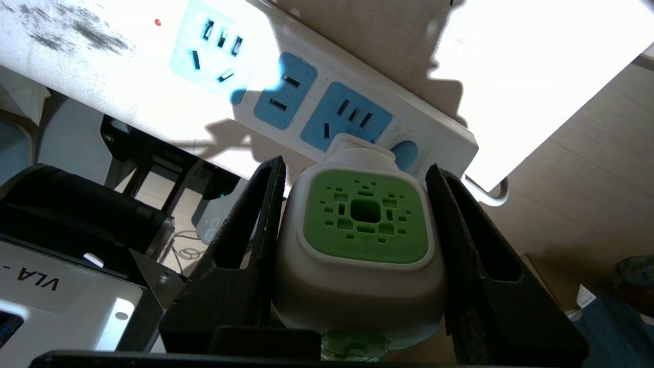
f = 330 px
Input: Find the real distance, not the image one, between the point at (334, 61) and the point at (426, 144).
Output: They're about 6.7 centimetres apart.
Input: distance from the point at (360, 213) to the point at (114, 281)?
Output: It comes to 33.7 centimetres.
Input: camera distance: the point at (273, 204) less than the point at (448, 98)? True or false?
Output: True
Input: Compute the depth of the point at (175, 125) in camera coordinates.
Output: 21.3 centimetres, roughly.
Input: Now find how far the point at (448, 98) is from the point at (273, 204).
Output: It's about 14.2 centimetres.
Input: What distance separates the point at (360, 213) from the camera?
Output: It's roughly 9.2 centimetres from the lens.
Input: I'd like the distance from the camera to the point at (426, 144).
Output: Around 18.3 centimetres.
